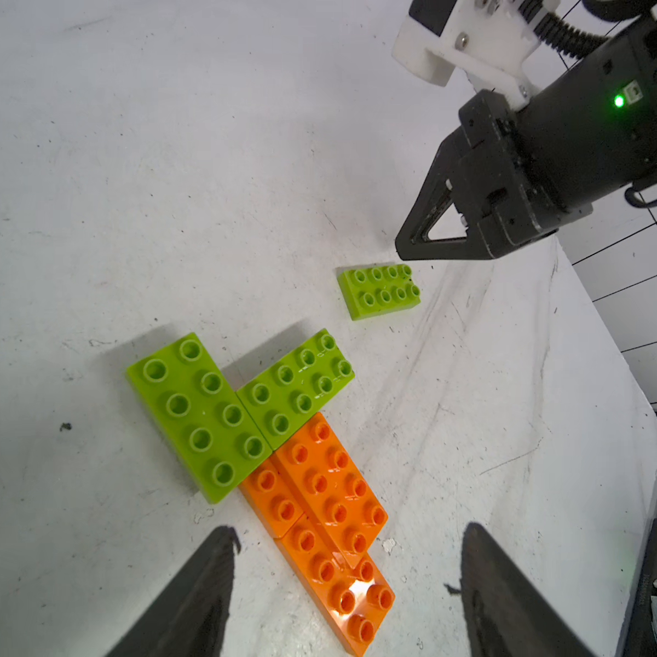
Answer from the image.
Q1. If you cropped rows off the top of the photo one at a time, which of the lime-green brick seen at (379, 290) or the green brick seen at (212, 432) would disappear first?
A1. the lime-green brick

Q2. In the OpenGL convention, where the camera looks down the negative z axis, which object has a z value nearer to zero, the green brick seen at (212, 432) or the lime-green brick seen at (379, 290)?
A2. the green brick

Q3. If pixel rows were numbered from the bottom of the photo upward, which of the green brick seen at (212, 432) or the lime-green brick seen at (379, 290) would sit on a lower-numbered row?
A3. the green brick

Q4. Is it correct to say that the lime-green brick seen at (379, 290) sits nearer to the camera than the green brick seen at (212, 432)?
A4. no

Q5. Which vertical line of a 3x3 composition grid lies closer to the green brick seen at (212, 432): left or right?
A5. left

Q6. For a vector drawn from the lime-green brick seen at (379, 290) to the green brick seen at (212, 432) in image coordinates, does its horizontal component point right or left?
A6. left

